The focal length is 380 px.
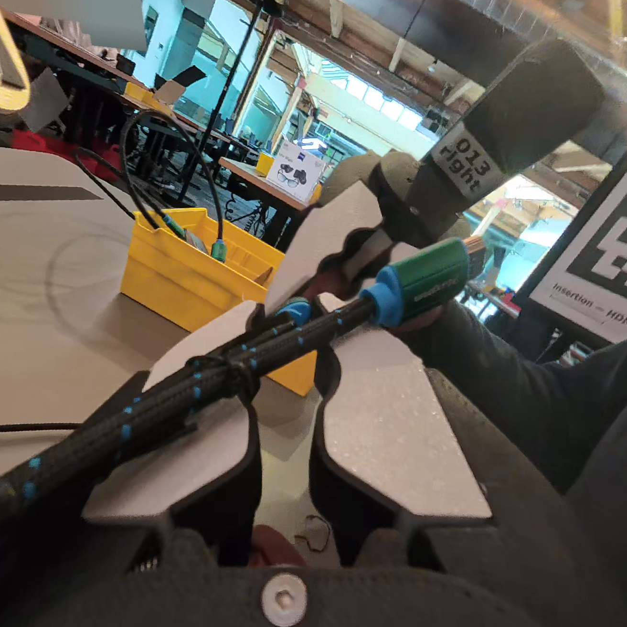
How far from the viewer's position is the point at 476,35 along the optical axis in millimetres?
3809

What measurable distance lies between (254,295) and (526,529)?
0.388 metres

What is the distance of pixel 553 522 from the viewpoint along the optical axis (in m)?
0.063

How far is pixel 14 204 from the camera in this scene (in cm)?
51.9

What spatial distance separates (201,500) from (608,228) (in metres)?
0.845

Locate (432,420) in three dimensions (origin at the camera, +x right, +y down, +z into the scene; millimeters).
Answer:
(24, 22, 80)

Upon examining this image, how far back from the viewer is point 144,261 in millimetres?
441

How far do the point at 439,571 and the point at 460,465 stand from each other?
2.0cm

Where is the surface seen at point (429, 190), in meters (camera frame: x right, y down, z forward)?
(0.067, -0.072, 0.239)

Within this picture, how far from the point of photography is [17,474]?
48mm

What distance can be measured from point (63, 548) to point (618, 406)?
0.437 m

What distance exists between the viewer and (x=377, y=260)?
212 mm

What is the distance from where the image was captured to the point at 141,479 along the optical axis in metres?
0.065

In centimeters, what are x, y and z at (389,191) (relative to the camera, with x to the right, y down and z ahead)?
(4.1, -6.6, 22.0)

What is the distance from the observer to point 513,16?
10.966 feet

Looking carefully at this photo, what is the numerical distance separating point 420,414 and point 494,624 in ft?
0.128

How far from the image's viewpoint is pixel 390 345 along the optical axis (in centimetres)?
10.3
